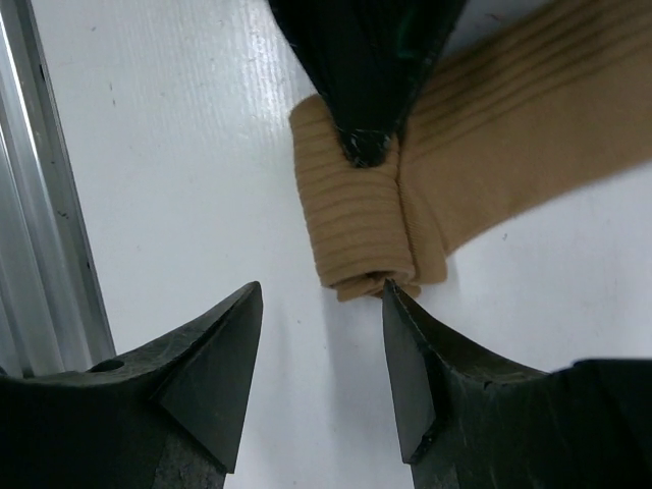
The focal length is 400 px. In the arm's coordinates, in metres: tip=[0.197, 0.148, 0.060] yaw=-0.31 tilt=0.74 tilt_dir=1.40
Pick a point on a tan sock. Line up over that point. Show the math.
Tan sock: pixel (537, 112)
Where the gripper would land: (326, 283)
Error right in the image ≈ 0.089 m
Error up in the image ≈ 0.072 m
Image right, in the arm's axes = (cos(yaw), sin(yaw)) = (cos(-0.31), sin(-0.31)) = (0.952, -0.305)
Image up, in the arm's axes = (-sin(yaw), cos(yaw)) = (0.305, 0.952)
Move = error right × image right + error up × image up = 0.089 × (0.952, -0.305) + 0.072 × (0.305, 0.952) = (0.107, 0.041) m
Target = tip + move = (0.197, 0.148) + (0.107, 0.041) = (0.304, 0.189) m
Length of the move = √(0.107² + 0.041²) = 0.115 m
Already lined up (within 0.02 m)? 0.115 ≥ 0.02, so no
